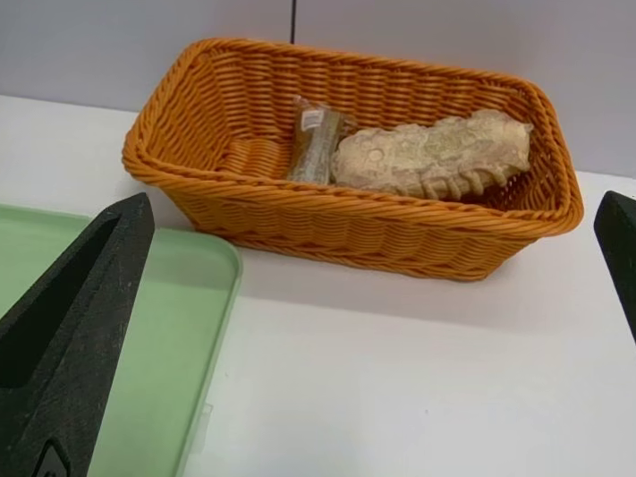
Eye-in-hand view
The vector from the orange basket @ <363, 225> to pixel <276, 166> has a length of 14.2cm.
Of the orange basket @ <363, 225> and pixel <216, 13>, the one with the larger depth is pixel <216, 13>.
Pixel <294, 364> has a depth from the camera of 36.6cm.
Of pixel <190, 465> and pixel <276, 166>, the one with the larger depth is pixel <276, 166>.
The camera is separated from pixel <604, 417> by 35.5cm.
